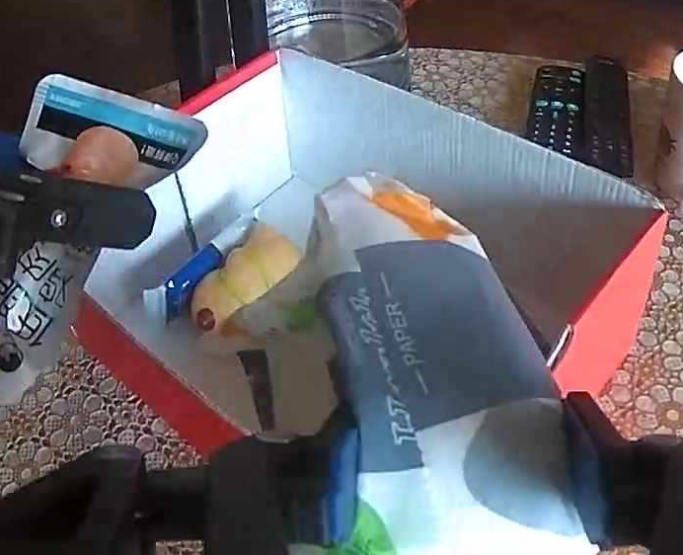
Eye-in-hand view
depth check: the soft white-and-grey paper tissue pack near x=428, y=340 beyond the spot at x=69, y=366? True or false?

false

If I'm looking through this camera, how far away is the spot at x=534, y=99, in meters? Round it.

0.57 meters

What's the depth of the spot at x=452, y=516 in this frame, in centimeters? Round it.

12 centimeters

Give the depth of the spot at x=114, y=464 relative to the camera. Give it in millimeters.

92 millimeters

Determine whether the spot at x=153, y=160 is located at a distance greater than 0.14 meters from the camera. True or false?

true

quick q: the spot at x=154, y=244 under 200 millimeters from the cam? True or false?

false

